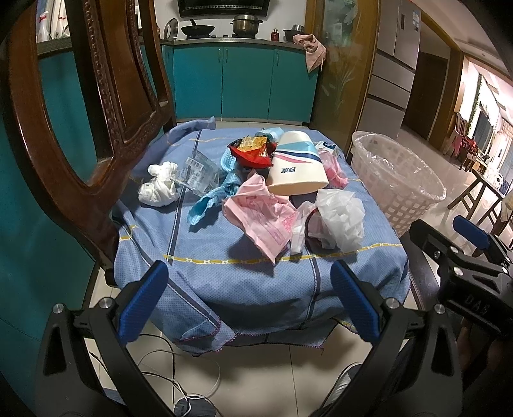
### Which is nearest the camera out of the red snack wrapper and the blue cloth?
Out of the red snack wrapper and the blue cloth, closest to the camera is the blue cloth.

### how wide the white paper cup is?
A gripper closing on the white paper cup needs an opening of about 2.9 inches.

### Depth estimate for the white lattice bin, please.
The z-distance from the camera to the white lattice bin is 11.0 inches.

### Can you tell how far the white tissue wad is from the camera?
Relative to the camera, the white tissue wad sits at a depth of 9.6 inches.

